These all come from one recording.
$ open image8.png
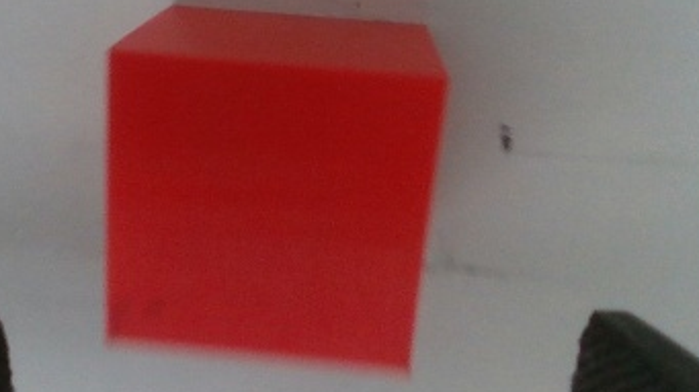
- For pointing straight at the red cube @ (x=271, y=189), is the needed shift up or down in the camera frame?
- Up
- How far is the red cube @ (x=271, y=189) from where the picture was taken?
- About 13.7 centimeters
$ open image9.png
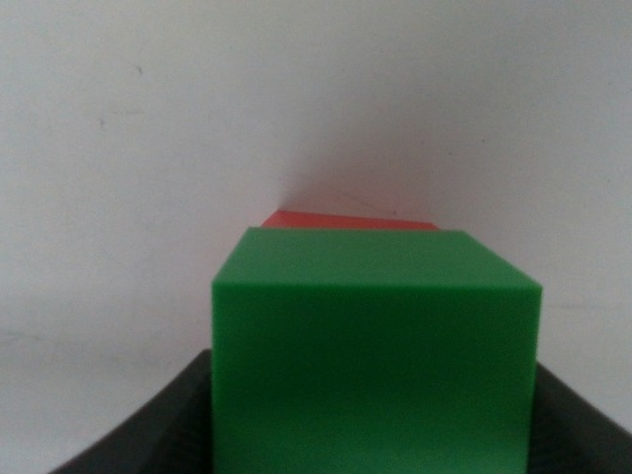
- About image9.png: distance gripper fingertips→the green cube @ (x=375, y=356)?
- About 2.8 centimeters
